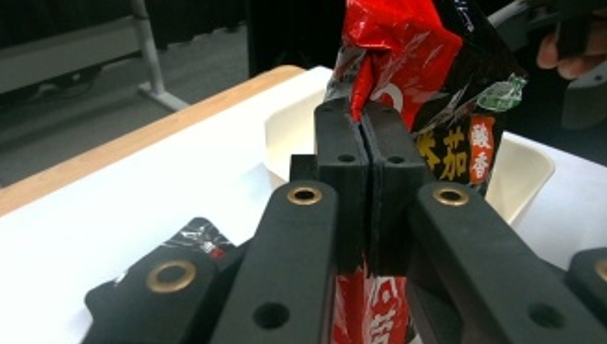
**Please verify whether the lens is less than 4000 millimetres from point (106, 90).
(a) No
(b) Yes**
(b) Yes

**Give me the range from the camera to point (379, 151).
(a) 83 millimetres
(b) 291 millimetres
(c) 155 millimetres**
(a) 83 millimetres

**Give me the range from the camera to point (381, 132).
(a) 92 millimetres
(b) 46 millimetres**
(a) 92 millimetres

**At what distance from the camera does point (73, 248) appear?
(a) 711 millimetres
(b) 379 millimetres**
(b) 379 millimetres

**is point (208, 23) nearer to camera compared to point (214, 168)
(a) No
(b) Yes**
(a) No

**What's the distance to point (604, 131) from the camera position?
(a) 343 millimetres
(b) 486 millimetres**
(b) 486 millimetres

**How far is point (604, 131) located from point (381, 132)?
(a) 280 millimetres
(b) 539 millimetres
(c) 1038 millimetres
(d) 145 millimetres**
(b) 539 millimetres

